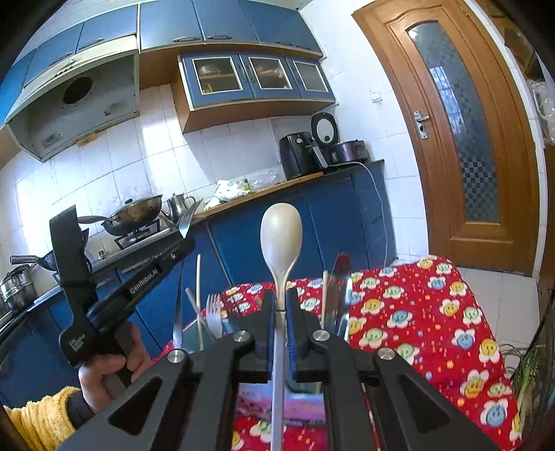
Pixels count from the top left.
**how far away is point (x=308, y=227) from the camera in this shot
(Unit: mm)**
~1000 mm

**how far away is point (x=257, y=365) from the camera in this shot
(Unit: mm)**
~64 mm

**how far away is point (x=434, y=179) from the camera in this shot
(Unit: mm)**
~1025 mm

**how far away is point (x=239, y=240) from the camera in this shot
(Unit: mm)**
~813 mm

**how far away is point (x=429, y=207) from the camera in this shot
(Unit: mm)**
~1120 mm

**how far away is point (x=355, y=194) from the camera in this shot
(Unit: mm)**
~1175 mm

